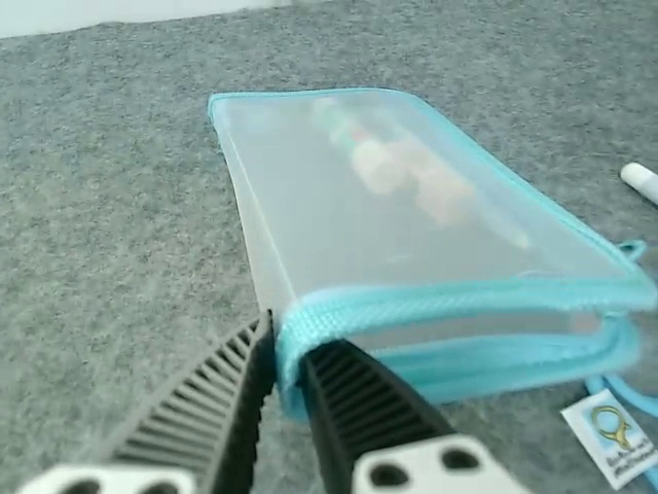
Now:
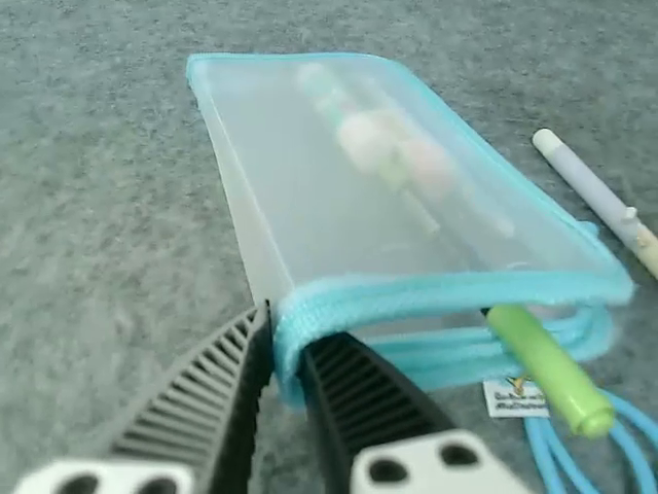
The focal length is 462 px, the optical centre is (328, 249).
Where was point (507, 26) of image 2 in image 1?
[590, 61]
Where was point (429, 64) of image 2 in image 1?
[510, 99]
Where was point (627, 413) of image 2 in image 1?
out of view
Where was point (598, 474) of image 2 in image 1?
out of view
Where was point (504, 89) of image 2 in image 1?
[589, 123]
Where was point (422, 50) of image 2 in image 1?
[502, 86]
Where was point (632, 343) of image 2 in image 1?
out of view
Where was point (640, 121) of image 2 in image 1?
out of view
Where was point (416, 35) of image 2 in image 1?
[496, 71]
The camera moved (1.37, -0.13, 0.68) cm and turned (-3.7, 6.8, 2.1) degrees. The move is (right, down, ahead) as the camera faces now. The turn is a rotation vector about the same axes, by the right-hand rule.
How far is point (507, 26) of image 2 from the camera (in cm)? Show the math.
In image 1: (590, 61)
Lens distortion: small
With the camera's turn undone = (590, 61) rotated by (3.7, -6.8, -2.1) degrees = (521, 29)
Disparity in x = 521 − 507 = 14 px
Pixels from centre = 521 − 328 = 193 px
Depth = (focal length × move right − pixels from centre × move ahead) ÷ disparity = (462 × 1.37 − 193 × 0.68) ÷ 14 = (632.94 − 131.24) ÷ 14 = 501.7 ÷ 14 = 35.8 cm
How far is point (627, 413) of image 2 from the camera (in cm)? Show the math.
In image 1: out of view, so can't triangulate
Depth ≈ 18.1 cm
